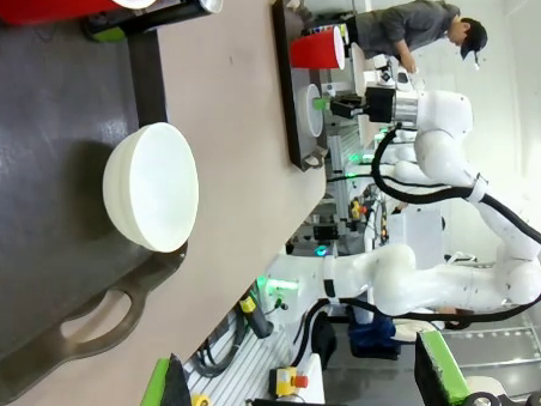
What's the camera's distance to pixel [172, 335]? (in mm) 487 millimeters.
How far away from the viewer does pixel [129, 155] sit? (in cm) 32.3 centimeters.
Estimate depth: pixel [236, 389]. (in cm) 95.4 centimeters.
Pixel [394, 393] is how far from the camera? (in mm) 3879 millimeters.
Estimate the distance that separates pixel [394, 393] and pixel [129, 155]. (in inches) 167.2 inches.
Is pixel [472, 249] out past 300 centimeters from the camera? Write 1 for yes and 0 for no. 1
